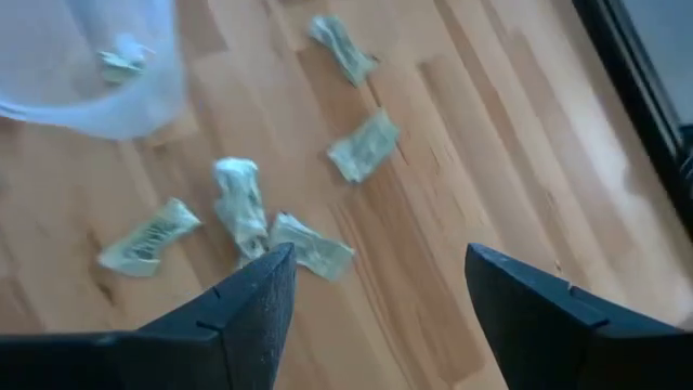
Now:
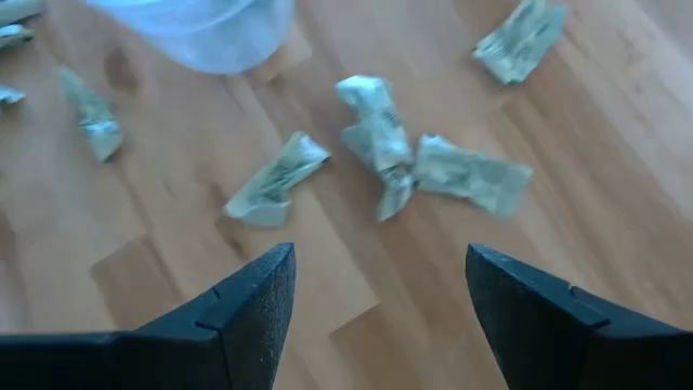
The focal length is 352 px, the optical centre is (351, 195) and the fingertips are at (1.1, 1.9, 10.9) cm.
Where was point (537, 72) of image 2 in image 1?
[373, 175]
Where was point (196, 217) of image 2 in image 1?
[69, 262]
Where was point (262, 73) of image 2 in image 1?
[150, 139]
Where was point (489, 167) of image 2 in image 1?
[324, 245]
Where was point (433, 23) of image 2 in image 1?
[302, 121]
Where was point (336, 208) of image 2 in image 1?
[201, 267]
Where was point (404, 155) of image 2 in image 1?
[261, 231]
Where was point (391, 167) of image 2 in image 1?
[249, 241]
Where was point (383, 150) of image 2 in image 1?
[245, 226]
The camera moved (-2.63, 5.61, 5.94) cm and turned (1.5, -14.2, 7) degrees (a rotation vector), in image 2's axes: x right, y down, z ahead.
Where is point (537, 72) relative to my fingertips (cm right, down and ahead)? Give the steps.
Match in image 1: (373, 175)
Lens distortion: small
With the camera's turn undone = (373, 175) rotated by (-1.5, 14.2, -7) degrees = (461, 175)
Shift in y = 175 - 72 = 103 px
Pixels from centre = 175 - 195 = -20 px
Depth = (focal length * move down - pixels from centre * move ahead) / shift = (352 * 5.61 - (-20) * 5.94) / 103 = (1974.72 - (-118.8)) / 103 = 2093.52 / 103 = 20.3 cm
Right of the camera = (x - centre x) * depth / focal length = (537 - 351) * 20.3 / 352 = 10.7 cm
Down from the camera = (y - centre y) * depth / focal length = (72 - 195) * 20.3 / 352 = -7.1 cm
Offset = (right, down, depth) - fingertips = (10.7, -7.1, 20.3) - (1.1, 1.9, 10.9) = (9.6, -9.0, 9.4) cm
Between the fingers? no
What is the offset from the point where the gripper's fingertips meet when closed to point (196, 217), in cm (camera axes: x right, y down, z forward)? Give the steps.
Match in image 1: (69, 262)
Lens distortion: small
With the camera's turn undone = (69, 262) rotated by (-1.5, 14.2, -7) degrees = (198, 286)
Shift in y = 286 - 217 = 69 px
Pixels from centre = 286 - 195 = 91 px
Depth = (focal length * move down - pixels from centre * move ahead) / shift = (352 * 5.61 - 91 * 5.94) / 69 = (1974.72 - 540.54) / 69 = 1434.18 / 69 = 20.8 cm
Right of the camera = (x - centre x) * depth / focal length = (196 - 351) * 20.8 / 352 = -9.2 cm
Down from the camera = (y - centre y) * depth / focal length = (217 - 195) * 20.8 / 352 = 1.3 cm
Offset = (right, down, depth) - fingertips = (-9.2, 1.3, 20.8) - (1.1, 1.9, 10.9) = (-10.3, -0.6, 9.9) cm
Between the fingers? no
